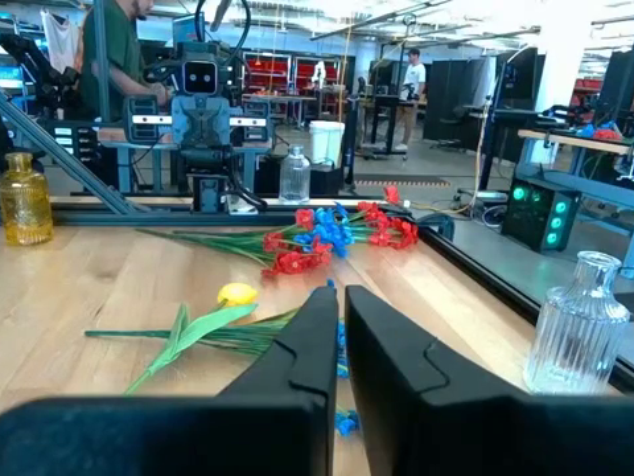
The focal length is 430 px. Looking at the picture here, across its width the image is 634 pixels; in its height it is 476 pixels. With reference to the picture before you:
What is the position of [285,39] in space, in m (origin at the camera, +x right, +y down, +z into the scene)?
(-0.359, -2.259, 4.839)

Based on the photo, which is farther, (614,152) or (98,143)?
(614,152)

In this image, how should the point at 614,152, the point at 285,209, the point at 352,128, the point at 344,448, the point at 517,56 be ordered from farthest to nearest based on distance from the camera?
the point at 352,128 > the point at 517,56 > the point at 614,152 > the point at 285,209 > the point at 344,448

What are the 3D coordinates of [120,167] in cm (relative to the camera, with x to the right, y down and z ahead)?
(-92.5, -33.3, 196.4)

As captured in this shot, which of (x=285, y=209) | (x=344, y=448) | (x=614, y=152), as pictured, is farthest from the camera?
(x=614, y=152)

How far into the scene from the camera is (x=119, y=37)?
1.93 m

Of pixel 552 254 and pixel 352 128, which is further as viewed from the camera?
pixel 352 128

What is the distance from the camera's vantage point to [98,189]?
67.3cm

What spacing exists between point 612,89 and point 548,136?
1.899ft

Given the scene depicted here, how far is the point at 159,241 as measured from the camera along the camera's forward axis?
644mm

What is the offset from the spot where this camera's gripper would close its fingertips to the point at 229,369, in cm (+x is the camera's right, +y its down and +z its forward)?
(-8.0, 9.5, 25.6)

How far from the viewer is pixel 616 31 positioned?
385.2 centimetres

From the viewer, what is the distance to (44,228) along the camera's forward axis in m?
0.60

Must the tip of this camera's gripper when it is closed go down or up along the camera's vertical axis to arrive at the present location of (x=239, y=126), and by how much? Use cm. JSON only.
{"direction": "up", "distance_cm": 17.2}

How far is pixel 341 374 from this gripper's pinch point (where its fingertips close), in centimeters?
27.5

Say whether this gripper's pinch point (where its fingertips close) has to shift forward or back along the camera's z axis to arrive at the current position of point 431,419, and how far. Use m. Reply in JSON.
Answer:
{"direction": "back", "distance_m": 0.054}

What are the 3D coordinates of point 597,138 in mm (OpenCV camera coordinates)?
(2006, -716, 3177)

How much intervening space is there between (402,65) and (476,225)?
87.10 inches

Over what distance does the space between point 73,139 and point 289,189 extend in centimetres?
154.3

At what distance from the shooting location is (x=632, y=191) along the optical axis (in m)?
2.98

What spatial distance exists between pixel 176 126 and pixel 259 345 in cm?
31.2

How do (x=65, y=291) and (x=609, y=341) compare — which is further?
(x=65, y=291)

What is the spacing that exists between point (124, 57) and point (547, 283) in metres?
2.76

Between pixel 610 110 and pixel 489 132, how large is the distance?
95.4 centimetres

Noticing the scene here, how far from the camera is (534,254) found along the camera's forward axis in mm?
3307

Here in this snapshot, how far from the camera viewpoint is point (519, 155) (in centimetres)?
407.6

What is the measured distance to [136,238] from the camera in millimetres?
643
